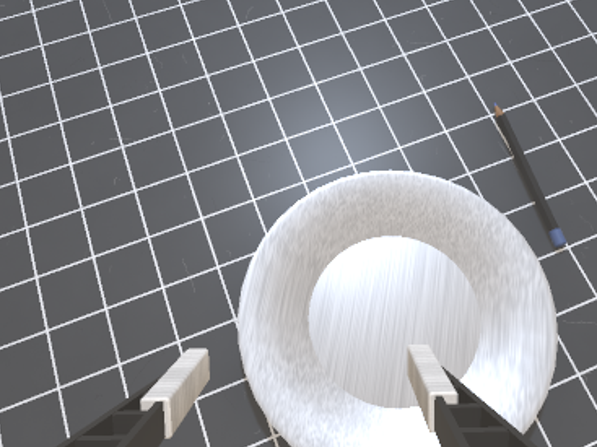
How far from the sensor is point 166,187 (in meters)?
0.33

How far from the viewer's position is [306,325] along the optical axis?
0.28 metres

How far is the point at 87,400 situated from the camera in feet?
0.92

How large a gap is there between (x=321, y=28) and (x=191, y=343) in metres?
0.26

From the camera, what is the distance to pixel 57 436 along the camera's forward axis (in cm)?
27.5

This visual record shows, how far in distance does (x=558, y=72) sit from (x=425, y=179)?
152 millimetres

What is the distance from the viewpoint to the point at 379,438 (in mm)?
249

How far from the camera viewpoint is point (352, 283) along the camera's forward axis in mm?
288

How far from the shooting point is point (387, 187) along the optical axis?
29.7 centimetres

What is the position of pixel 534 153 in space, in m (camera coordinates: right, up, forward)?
(0.169, 0.050, 0.316)

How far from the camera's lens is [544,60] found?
343mm

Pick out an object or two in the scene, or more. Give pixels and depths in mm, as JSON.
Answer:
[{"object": "pencil", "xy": [531, 179], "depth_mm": 301}, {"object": "plate", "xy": [381, 298], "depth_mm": 283}]

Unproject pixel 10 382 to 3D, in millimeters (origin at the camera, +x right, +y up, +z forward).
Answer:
(-171, -96, 288)
